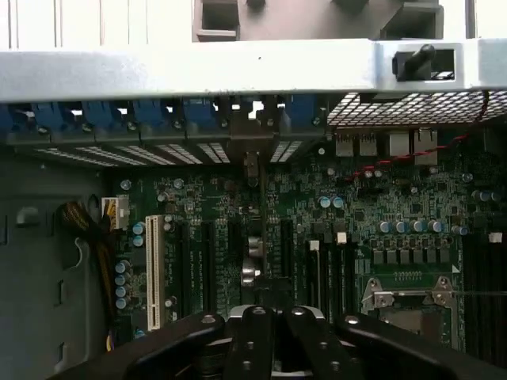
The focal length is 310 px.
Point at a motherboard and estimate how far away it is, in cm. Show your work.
Position in the image: (338, 231)
Edges: (119, 234), (489, 245)
Size in pixels = √((489 - 119)² + (245 - 234)²) = 370 px
Physical size ≈ 28.9 cm
Depth = focal length × physical size / size in pixels = 310 × 28.9 / 370 = 24.2 cm
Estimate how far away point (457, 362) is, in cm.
7.8
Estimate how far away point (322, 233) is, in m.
0.239
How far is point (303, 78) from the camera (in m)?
0.097
